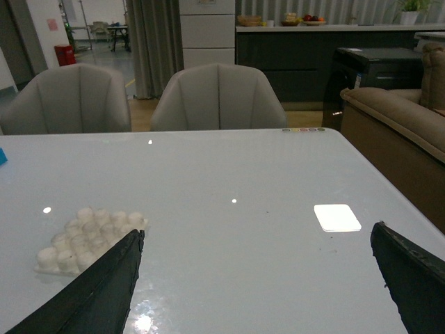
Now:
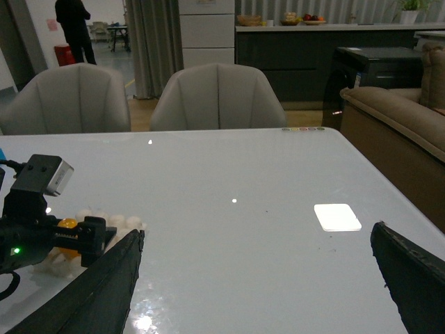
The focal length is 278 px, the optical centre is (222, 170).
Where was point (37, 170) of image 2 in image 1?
moved
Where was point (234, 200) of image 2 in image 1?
[234, 200]
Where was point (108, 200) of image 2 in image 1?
[108, 200]
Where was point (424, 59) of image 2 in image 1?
[424, 60]
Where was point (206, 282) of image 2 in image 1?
[206, 283]
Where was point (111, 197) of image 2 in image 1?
[112, 197]
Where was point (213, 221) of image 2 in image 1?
[213, 221]
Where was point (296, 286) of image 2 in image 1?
[297, 286]
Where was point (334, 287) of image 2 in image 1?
[335, 288]
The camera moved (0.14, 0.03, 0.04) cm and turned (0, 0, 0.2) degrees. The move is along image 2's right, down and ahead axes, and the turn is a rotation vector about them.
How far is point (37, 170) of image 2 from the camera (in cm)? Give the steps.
Same point in image 1: it moved, so can't triangulate
Depth ≈ 31.1 cm
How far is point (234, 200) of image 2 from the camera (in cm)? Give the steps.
Same point in image 1: (234, 200)
Lens distortion: small
With the camera's turn undone = (234, 200) rotated by (0, 0, -0.2) degrees = (234, 200)
Disparity in x = 234 - 234 = 0 px, too small to triangulate
Depth ≈ 56.7 cm
